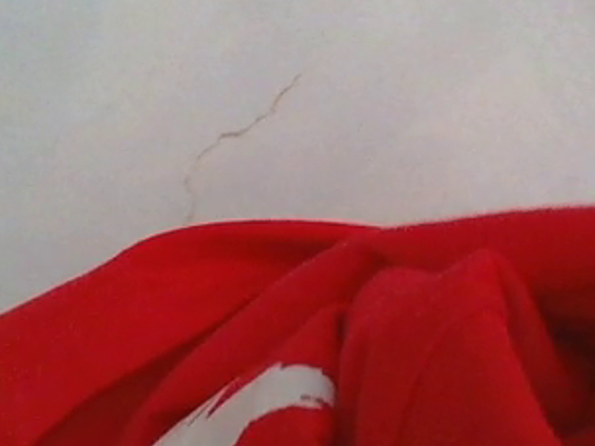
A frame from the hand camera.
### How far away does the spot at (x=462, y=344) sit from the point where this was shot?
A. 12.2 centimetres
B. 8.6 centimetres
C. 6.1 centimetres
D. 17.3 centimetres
B. 8.6 centimetres

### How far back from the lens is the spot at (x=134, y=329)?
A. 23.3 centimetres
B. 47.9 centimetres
A. 23.3 centimetres

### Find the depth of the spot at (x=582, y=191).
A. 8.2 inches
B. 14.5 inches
B. 14.5 inches

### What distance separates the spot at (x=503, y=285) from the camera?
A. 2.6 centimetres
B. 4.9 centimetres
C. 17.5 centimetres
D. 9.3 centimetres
D. 9.3 centimetres

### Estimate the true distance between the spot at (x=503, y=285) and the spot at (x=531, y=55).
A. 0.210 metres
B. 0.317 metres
B. 0.317 metres

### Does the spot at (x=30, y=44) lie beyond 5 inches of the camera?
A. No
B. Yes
B. Yes

